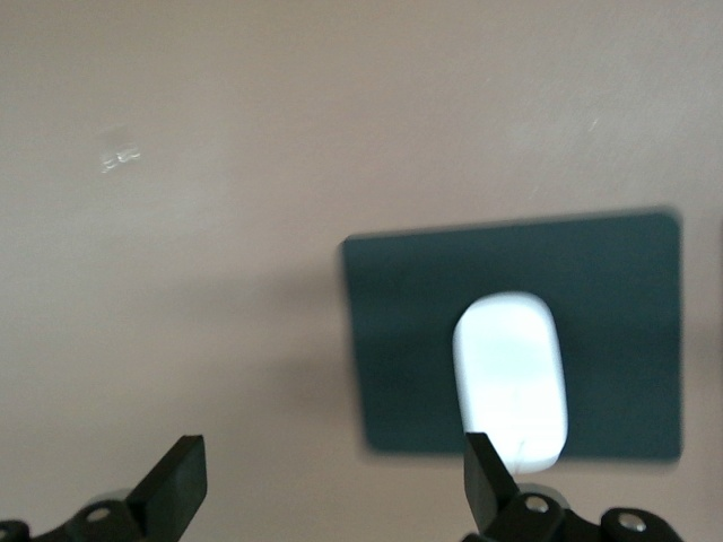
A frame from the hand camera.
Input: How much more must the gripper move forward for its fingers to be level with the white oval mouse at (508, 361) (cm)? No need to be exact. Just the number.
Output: 10
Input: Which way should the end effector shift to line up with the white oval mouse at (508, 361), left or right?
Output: right
